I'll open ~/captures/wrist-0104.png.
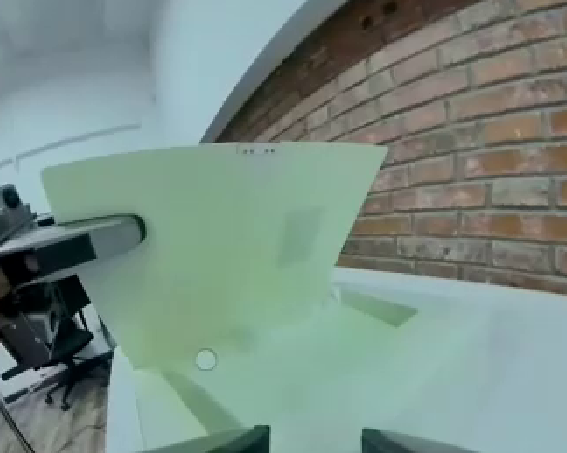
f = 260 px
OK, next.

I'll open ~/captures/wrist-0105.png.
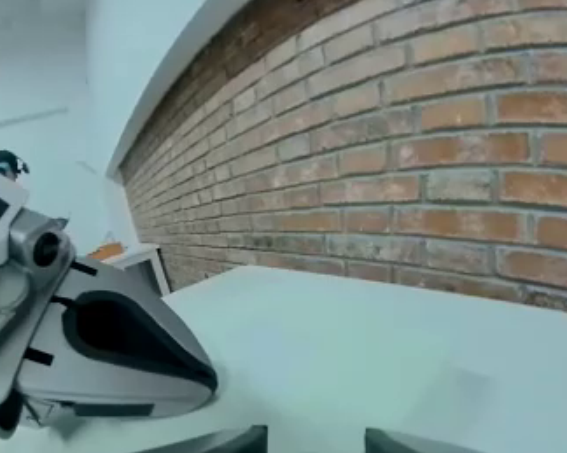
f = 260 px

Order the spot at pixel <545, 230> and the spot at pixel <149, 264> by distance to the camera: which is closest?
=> Going with the spot at pixel <545, 230>.
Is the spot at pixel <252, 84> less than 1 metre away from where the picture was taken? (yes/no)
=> yes
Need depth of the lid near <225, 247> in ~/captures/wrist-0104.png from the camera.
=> About 0.249 metres from the camera.
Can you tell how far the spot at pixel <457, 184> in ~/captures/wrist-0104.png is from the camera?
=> 0.504 metres from the camera.
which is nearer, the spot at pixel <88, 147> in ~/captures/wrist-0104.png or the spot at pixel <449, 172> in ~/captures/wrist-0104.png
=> The spot at pixel <449, 172> in ~/captures/wrist-0104.png is nearer.
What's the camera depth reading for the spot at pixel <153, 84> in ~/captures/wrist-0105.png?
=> About 1.015 metres from the camera.
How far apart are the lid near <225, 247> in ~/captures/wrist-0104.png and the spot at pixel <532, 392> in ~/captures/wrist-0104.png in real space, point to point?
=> It comes to 0.321 metres.
